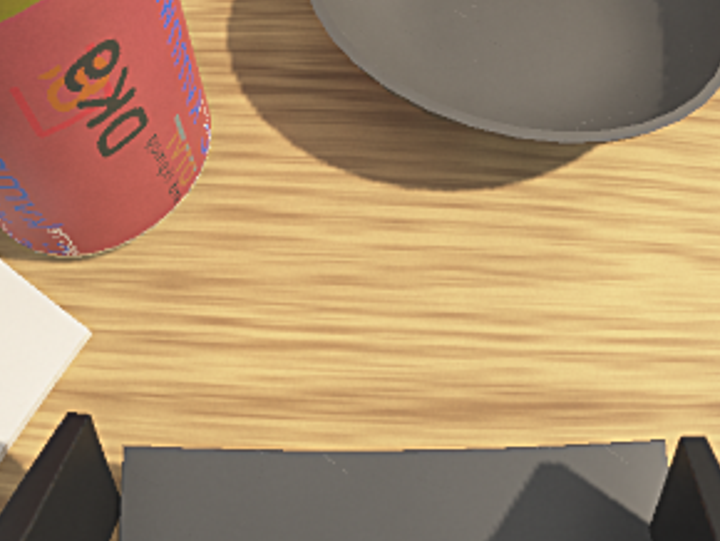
[request] Distance of point (x=26, y=318) from the lens? In mm, please. Roughly is fine. Write numbers in words.
[reply] one hundred sixty-three millimetres
[request] I'd like the distance from the camera to point (x=170, y=147). In mm, please. Roughly is fine. Write numbers in words.
[reply] one hundred fifty-six millimetres
[request] How far away from the viewer does point (x=674, y=194) sit? In mm, please. Roughly is fine. Write numbers in words.
[reply] one hundred eighty millimetres
